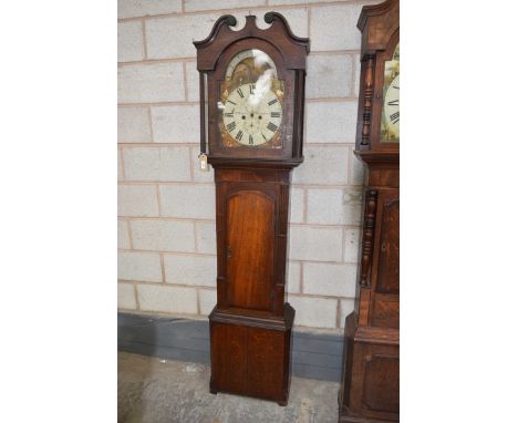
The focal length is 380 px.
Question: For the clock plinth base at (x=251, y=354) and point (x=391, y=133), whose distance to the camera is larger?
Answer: the clock plinth base at (x=251, y=354)

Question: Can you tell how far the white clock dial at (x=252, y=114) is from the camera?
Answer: 6.5 feet

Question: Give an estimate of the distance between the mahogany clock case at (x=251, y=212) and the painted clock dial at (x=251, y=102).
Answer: 1.9 feet

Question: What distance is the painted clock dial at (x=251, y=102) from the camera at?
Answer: 6.5 feet

